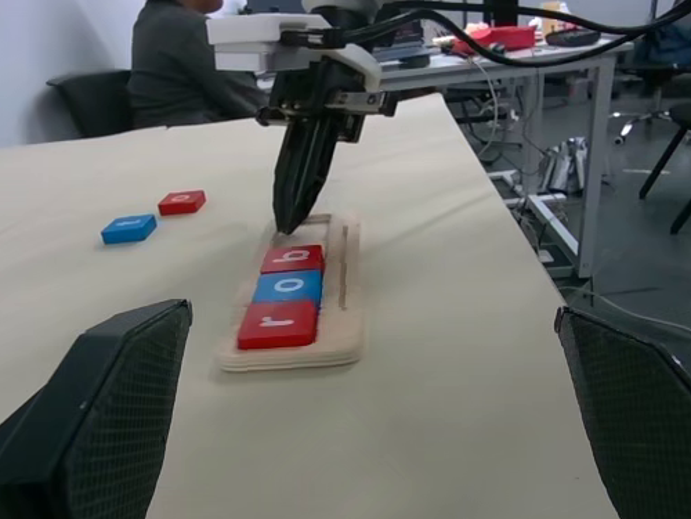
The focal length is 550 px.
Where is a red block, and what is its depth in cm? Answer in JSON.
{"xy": [183, 204], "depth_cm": 42.7}
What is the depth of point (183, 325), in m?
0.100
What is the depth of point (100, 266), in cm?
35.9
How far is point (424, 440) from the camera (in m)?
0.183
